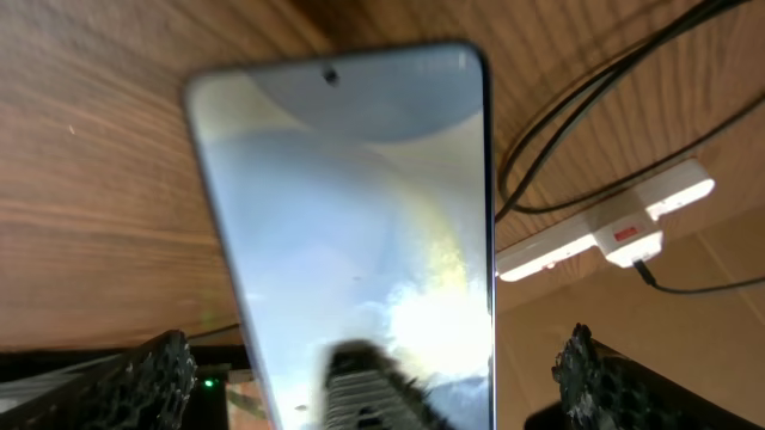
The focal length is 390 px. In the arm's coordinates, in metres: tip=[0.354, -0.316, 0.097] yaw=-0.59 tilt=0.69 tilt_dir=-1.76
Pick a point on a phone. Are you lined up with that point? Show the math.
Phone: at (343, 139)
Where the gripper would land if lowered straight down: (357, 279)
Offset right in the image ≈ 0.005 m (measured in the arm's xy plane; from this camera angle, the point appears left of the landing spot)
Offset up in the image ≈ 0.028 m
Image right, in the arm's axes = (cos(yaw), sin(yaw)) = (cos(-0.59), sin(-0.59)) = (0.831, -0.556)
Image up, in the arm's axes = (-sin(yaw), cos(yaw)) = (0.556, 0.831)
Move = offset right × image right + offset up × image up = 0.005 × (0.831, -0.556) + 0.028 × (0.556, 0.831) = (0.020, 0.020) m
New position = tip + move = (0.354, -0.316) + (0.020, 0.020) = (0.374, -0.296) m
Length of the move = √(0.020² + 0.020²) = 0.028 m
Lined up (within 0.02 m)? 0.028 ≥ 0.02, so no
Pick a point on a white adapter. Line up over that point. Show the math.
White adapter: at (614, 226)
Where the gripper would land if lowered straight down: (357, 279)
Offset right in the image ≈ 0.243 m
Offset up in the image ≈ -0.210 m (measured in the arm's xy plane; from this camera angle, the point appears above the landing spot)
Image right, in the arm's axes = (cos(yaw), sin(yaw)) = (cos(-0.59), sin(-0.59)) = (0.831, -0.556)
Image up, in the arm's axes = (-sin(yaw), cos(yaw)) = (0.556, 0.831)
Move = offset right × image right + offset up × image up = 0.243 × (0.831, -0.556) + (-0.210) × (0.556, 0.831) = (0.085, -0.310) m
New position = tip + move = (0.354, -0.316) + (0.085, -0.310) = (0.439, -0.626) m
Length of the move = √(0.085² + (-0.310)²) = 0.321 m
Lined up already (within 0.02 m)? 0.321 ≥ 0.02, so no
